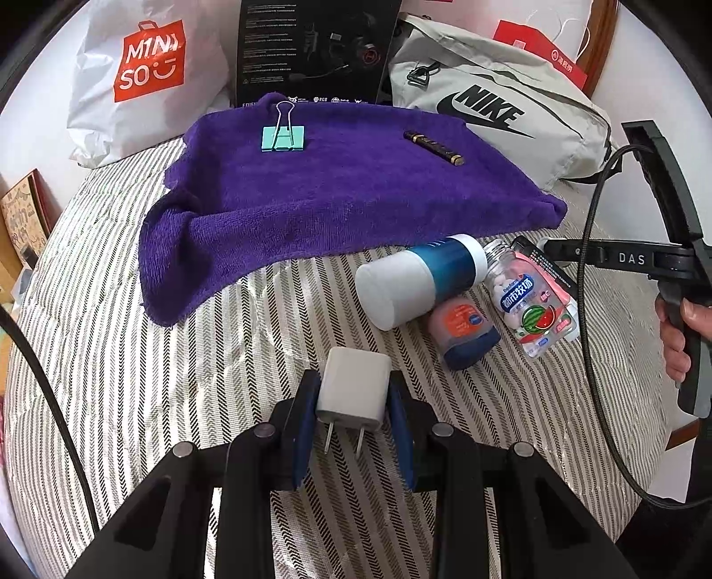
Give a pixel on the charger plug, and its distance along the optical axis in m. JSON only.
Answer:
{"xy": [353, 392], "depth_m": 0.100}

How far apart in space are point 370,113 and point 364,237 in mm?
224

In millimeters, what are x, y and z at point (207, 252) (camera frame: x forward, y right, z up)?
(131, -79, 31)

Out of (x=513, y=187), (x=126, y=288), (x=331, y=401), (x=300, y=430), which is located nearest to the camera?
(x=300, y=430)

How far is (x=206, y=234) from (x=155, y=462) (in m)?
0.118

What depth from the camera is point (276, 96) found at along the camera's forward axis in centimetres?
23.5

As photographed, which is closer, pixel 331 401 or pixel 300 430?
pixel 300 430

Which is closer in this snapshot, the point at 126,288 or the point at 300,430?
the point at 300,430

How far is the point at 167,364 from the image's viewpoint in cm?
11.8

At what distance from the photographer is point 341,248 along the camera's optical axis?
16.5 cm

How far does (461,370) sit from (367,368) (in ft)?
0.219

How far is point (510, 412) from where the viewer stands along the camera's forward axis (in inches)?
5.05

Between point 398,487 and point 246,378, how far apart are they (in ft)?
0.289

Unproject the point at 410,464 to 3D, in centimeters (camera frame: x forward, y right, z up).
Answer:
(6.6, 1.6, -4.3)

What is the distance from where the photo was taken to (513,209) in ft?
0.626

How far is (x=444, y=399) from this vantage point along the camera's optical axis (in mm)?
130

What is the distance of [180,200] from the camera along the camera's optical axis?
123 mm

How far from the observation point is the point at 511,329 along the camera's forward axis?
156 millimetres
